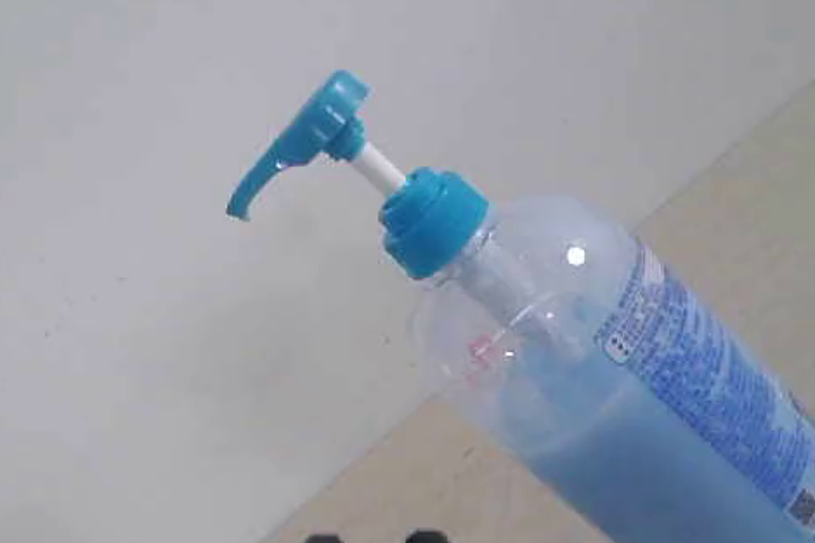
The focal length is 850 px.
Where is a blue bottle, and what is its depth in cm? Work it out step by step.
Location: (560, 333)
Opposite edges: (507, 446), (663, 265)
Span in pixels = sqrt((663 - 507)^2 + (446 - 265)^2) = 239 px
Physical span: about 7.7 cm
Distance from the camera = focal length * physical span / span in pixels = 850 * 7.7 / 239 = 27.4 cm
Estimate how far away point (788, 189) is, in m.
0.524
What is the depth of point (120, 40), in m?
0.592
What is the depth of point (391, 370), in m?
0.723
